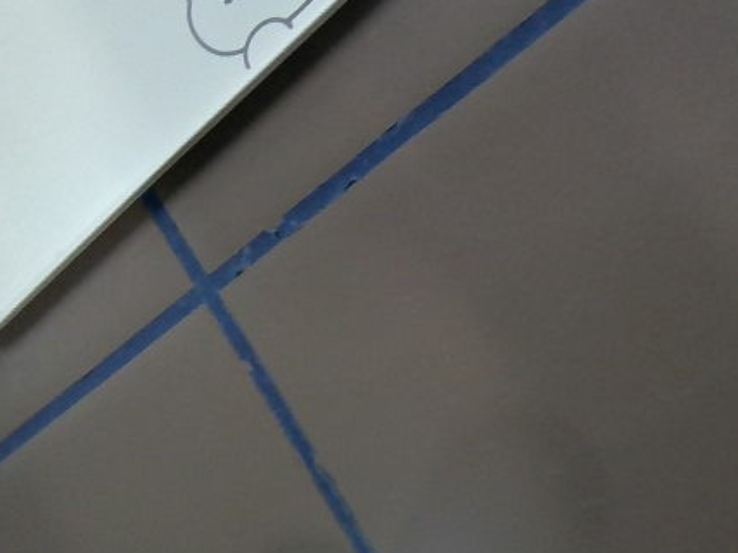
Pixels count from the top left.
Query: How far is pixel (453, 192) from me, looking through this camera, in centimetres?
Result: Roughly 35.2 centimetres from the viewpoint.
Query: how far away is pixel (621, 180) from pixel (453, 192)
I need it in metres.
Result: Close to 0.073 metres.
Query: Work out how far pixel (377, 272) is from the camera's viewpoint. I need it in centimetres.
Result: I'd say 37.4 centimetres.
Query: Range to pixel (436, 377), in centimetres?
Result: About 36.9 centimetres from the camera.
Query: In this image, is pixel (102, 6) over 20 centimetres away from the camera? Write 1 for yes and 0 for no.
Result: 1
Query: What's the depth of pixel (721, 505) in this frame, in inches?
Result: Approximately 12.8 inches.
